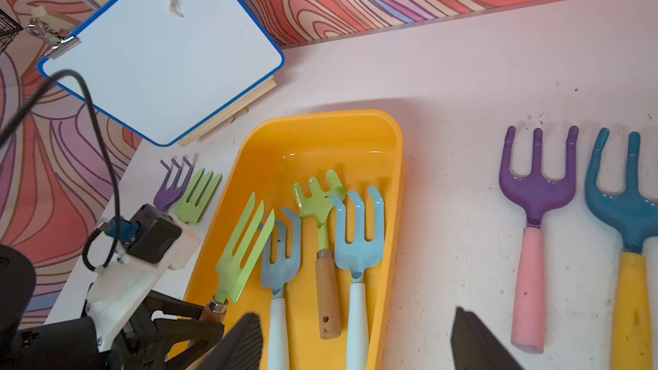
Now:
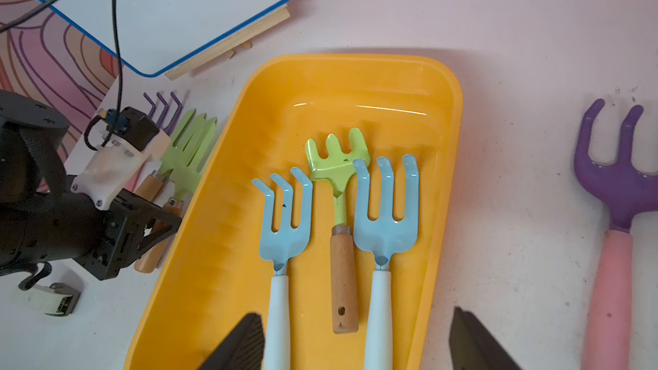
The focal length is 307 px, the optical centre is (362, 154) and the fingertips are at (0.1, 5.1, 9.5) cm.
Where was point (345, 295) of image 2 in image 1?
[328, 306]
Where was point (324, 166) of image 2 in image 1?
[308, 204]
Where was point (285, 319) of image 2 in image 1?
[284, 335]
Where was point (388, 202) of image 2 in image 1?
[360, 227]
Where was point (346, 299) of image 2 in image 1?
[330, 309]
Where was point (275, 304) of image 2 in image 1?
[275, 322]
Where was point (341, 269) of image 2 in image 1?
[324, 285]
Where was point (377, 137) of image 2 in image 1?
[348, 175]
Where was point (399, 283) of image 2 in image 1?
[371, 291]
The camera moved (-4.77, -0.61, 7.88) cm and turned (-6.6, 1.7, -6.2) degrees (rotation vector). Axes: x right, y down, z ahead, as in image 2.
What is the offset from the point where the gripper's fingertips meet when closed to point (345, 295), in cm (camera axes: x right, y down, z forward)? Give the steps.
In image 1: (328, 306)
Lens distortion: small
With the camera's turn undone = (328, 306) rotated by (6.6, -1.7, 6.2) degrees = (307, 260)
Shift in x = 307 - 345 = -38 px
Pixels from centre = 307 - 362 = -55 px
Depth = (focal length * move right - pixels from centre * move ahead) / shift = (307 * (-4.77) - (-55) * 7.88) / (-38) = (-1464.39 - (-433.4)) / (-38) = -1030.99 / (-38) = 27.1 cm
Right of the camera: about -1.5 cm
Down from the camera: about 11.6 cm
From the fingertips = (right, down, depth) - fingertips = (-1.5, 11.6, 27.1) - (0.1, 5.1, 9.5) = (-1.6, 6.5, 17.6) cm
Would the fingertips close on that exact spot? no
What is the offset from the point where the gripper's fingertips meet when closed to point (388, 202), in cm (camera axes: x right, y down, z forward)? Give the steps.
In image 1: (360, 227)
Lens distortion: small
With the camera's turn undone = (360, 227) rotated by (6.6, -1.7, 6.2) degrees = (345, 189)
Shift in x = 345 - 388 = -43 px
Pixels from centre = 345 - 362 = -17 px
Depth = (focal length * move right - pixels from centre * move ahead) / shift = (307 * (-4.77) - (-17) * 7.88) / (-43) = (-1464.39 - (-133.96)) / (-43) = -1330.43 / (-43) = 30.9 cm
Right of the camera: about 2.6 cm
Down from the camera: about 4.5 cm
From the fingertips = (right, down, depth) - fingertips = (2.6, 4.5, 30.9) - (0.1, 5.1, 9.5) = (2.5, -0.6, 21.4) cm
Would the fingertips close on that exact spot? no
